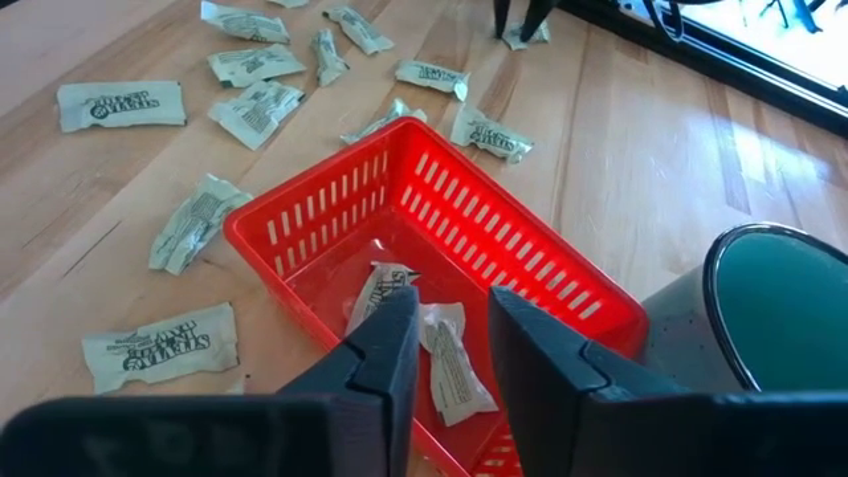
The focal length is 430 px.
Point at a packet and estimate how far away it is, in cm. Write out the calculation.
Position in the image: (183, 345)
Opposite edges: (156, 323), (169, 377)
Size in the image = √((169 - 156)² + (377 - 323)²) = 56 px
Physical size ≈ 2.4 cm
Distance from the camera = focal length × physical size / size in the image = 430 × 2.4 / 56 = 18.4 cm
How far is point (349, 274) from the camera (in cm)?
22.5
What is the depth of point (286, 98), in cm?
28.0
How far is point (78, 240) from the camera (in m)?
0.201
